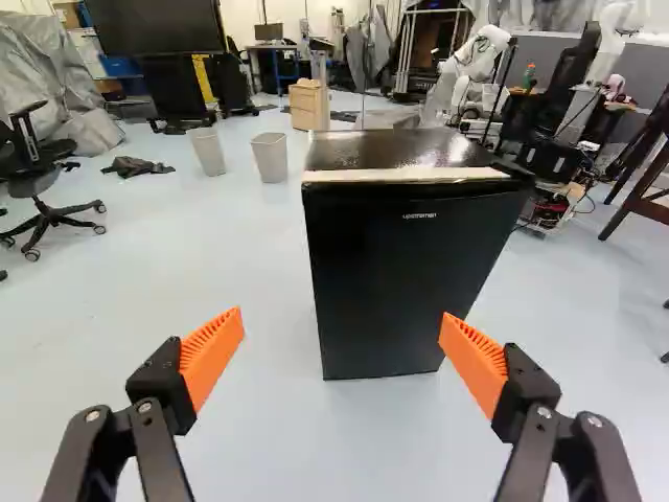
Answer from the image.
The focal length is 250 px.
What's the distance to pixel x=133, y=159 from the camera position?
2.49 m.
What's the distance to the door at x=386, y=314 from the camera position?
0.72 m.
What's the distance to the small label at x=419, y=217 from the camera position?
0.51 m.
